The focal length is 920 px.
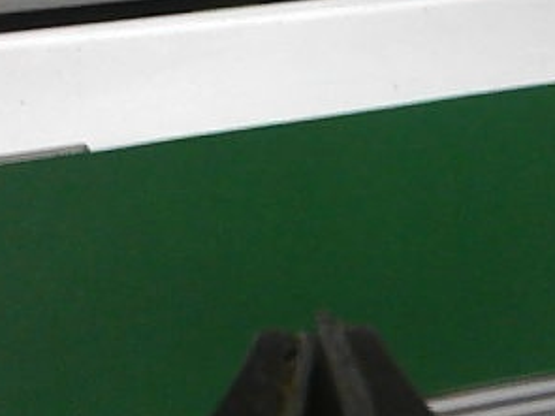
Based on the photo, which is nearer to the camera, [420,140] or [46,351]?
[46,351]

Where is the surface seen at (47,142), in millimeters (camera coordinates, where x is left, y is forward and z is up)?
(129, 524, 37)

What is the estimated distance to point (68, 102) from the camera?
1.789 ft

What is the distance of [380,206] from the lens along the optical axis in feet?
1.295

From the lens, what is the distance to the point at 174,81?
0.556 meters

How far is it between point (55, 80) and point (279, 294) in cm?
25.9

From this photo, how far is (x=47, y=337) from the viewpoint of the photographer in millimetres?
357

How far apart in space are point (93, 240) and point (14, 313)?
44mm

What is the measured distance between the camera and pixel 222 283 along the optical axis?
14.63 inches

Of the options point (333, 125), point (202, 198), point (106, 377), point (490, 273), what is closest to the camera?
point (106, 377)

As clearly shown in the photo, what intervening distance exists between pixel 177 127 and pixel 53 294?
7.19 inches

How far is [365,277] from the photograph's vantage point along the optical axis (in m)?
0.371

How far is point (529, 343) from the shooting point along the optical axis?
13.66 inches

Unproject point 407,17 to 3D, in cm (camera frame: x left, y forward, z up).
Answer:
(-8.4, 59.1, 12.2)

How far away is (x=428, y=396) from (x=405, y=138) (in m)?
0.131

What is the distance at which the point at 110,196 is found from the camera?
0.404 m

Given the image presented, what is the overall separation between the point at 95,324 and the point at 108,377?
2.5 centimetres

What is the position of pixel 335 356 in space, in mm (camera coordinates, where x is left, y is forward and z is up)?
(-7, 106, -17)

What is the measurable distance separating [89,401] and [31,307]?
50 mm

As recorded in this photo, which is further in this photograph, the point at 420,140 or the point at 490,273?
the point at 420,140

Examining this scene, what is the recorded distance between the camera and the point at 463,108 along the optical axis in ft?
1.418

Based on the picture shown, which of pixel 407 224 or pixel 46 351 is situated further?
pixel 407 224

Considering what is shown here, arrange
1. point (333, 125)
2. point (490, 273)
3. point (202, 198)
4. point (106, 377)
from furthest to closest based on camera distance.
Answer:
point (333, 125), point (202, 198), point (490, 273), point (106, 377)
